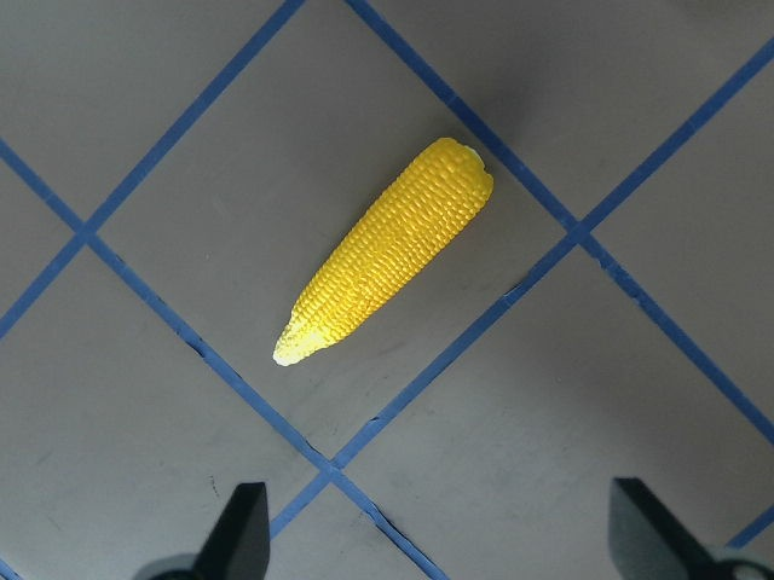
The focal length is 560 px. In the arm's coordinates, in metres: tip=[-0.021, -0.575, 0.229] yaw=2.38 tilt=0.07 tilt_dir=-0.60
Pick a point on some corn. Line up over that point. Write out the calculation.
Corn: pixel (442, 190)
Where the gripper would land: (432, 336)
Gap right in the picture ≈ 0.006 m
Gap up in the picture ≈ 0.097 m
Picture right, in the arm's axes = (cos(yaw), sin(yaw)) = (cos(2.38), sin(2.38)) = (-0.724, 0.690)
Picture up, in the arm's axes = (-sin(yaw), cos(yaw)) = (-0.690, -0.724)
Move = gap right × picture right + gap up × picture up = 0.006 × (-0.724, 0.690) + 0.097 × (-0.690, -0.724) = (-0.071, -0.066) m
New position = tip + move = (-0.021, -0.575) + (-0.071, -0.066) = (-0.092, -0.641) m
Distance to move = √((-0.071)² + (-0.066)²) = 0.097 m
Lined up before moving (within 0.02 m)? 0.097 ≥ 0.02, so no
